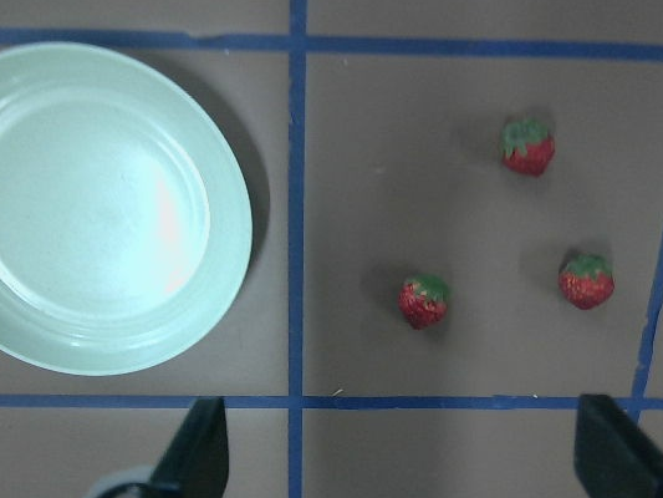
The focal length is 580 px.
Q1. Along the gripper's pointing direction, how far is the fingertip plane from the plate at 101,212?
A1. 20.2 cm more.

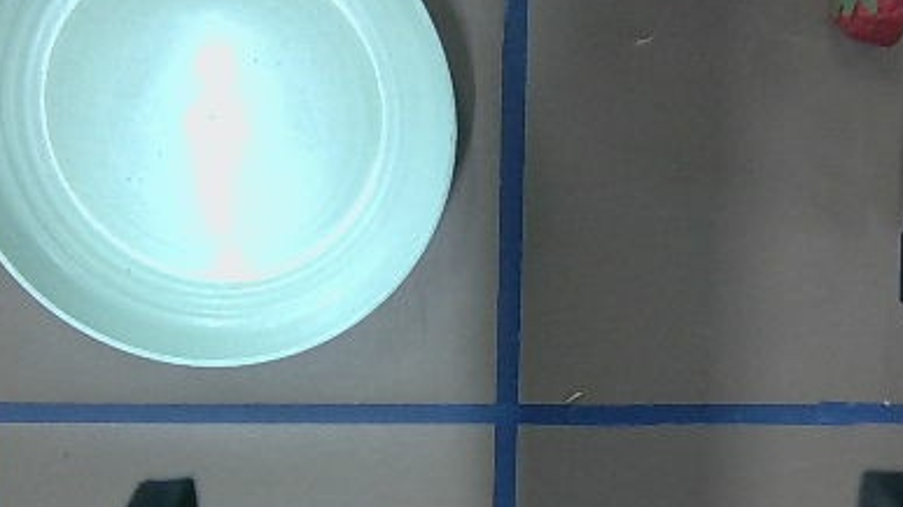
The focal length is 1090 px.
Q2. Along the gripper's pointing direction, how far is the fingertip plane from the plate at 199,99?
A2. 28.8 cm more.

